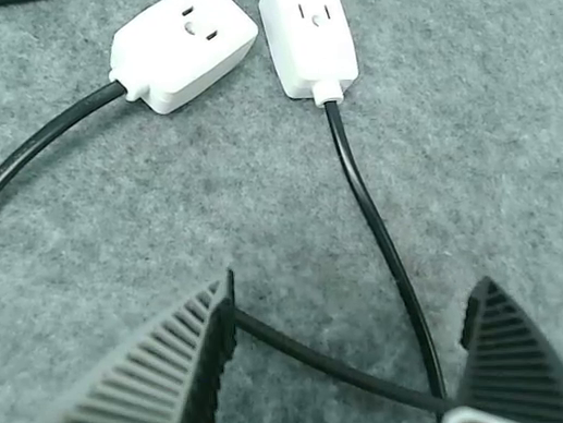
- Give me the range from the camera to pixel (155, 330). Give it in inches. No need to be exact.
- The camera is 4 inches from pixel (155, 330).
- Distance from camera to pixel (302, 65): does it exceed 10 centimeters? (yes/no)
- Yes.
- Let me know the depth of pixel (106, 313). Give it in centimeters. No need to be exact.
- I'd estimate 15 centimeters.
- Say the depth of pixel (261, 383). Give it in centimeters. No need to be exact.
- Depth: 16 centimeters.
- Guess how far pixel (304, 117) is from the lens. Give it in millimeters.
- Close to 197 millimeters.
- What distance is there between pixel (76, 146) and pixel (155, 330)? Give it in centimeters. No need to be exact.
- Around 9 centimeters, point to point.
